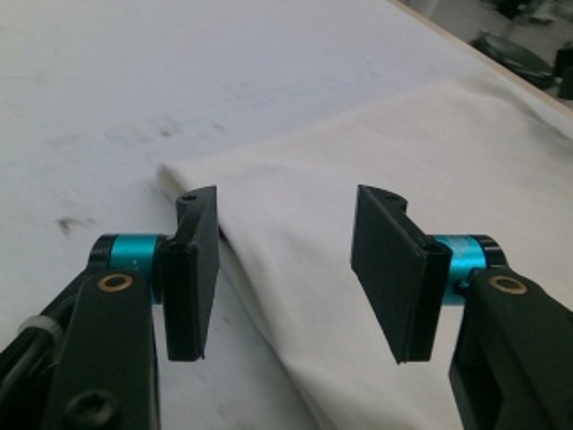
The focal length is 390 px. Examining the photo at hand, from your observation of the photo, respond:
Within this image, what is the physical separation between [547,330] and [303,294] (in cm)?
11.0

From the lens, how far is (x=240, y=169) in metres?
0.21

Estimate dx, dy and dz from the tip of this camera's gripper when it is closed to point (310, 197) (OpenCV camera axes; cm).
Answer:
(1.2, -1.1, 9.9)

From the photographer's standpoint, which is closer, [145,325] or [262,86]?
[145,325]

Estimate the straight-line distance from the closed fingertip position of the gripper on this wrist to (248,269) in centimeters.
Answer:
6.0

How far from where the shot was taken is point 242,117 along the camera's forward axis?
23.9cm

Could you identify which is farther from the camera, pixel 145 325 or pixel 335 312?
pixel 335 312

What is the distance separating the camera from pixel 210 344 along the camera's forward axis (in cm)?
13.8

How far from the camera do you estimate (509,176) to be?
12.03 inches

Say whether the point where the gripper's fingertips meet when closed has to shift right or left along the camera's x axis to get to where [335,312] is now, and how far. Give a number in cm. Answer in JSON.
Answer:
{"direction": "right", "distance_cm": 2.1}

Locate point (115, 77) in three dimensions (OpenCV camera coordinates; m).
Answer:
(-0.102, -0.082, 0.222)

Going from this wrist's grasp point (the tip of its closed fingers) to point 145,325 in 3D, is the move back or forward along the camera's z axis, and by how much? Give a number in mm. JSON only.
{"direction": "back", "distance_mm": 52}

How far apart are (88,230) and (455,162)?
25.1 cm

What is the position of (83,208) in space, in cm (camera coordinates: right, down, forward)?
(-8.6, -0.3, 15.6)

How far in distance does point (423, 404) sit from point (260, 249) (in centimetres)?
8.9

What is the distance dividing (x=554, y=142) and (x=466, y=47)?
19.3cm

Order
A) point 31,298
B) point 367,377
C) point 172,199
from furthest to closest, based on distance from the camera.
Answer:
1. point 172,199
2. point 367,377
3. point 31,298

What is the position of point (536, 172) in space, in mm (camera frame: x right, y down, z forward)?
(198, -34, 327)

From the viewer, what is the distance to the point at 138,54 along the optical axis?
0.25m

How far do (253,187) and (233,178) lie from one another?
1.1cm

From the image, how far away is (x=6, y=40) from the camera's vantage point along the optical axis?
211 mm

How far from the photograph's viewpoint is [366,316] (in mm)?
172

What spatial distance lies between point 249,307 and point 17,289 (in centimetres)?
8.4

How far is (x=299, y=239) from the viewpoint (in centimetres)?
18.8

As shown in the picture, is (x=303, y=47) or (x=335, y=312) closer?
(x=335, y=312)

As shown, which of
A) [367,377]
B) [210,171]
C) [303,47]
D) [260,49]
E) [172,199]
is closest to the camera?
[367,377]

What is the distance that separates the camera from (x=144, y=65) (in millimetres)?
241
